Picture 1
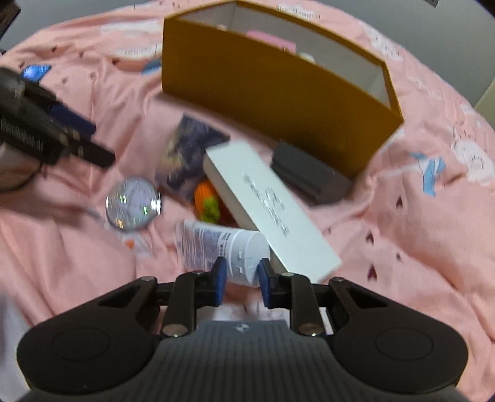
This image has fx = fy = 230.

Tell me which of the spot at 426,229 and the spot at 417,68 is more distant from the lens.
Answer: spot at 417,68
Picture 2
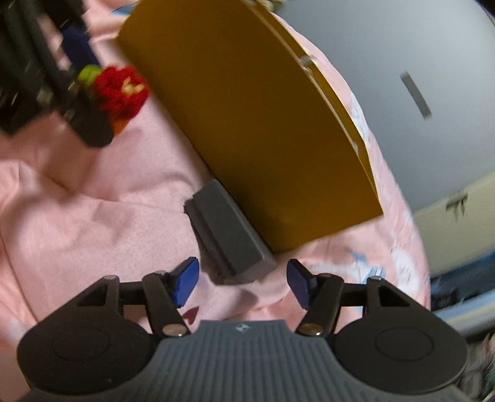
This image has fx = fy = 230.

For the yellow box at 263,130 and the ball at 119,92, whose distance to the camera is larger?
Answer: yellow box
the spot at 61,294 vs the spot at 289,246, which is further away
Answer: spot at 289,246
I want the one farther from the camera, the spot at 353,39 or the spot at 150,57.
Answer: spot at 353,39
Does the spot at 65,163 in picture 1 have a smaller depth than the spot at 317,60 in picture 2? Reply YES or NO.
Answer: YES
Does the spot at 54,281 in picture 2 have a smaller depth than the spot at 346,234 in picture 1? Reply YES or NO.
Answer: YES
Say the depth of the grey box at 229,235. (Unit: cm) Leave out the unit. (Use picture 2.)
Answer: 16
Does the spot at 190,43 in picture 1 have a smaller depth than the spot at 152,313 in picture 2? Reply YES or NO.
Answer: NO
